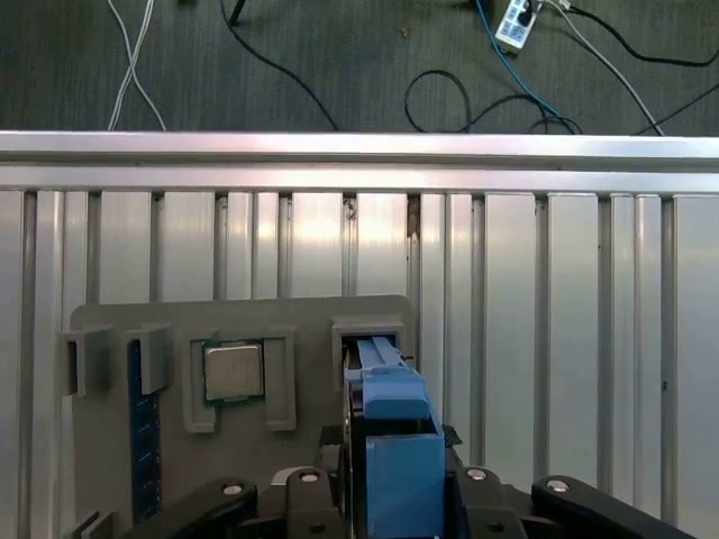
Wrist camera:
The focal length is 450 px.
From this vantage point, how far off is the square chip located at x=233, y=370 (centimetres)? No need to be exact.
26
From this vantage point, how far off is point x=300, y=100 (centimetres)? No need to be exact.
113
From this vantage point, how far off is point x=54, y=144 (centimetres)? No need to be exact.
28
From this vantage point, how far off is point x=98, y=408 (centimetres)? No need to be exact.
27
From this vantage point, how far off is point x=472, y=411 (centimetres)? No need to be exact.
28
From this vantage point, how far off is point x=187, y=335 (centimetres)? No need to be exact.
26
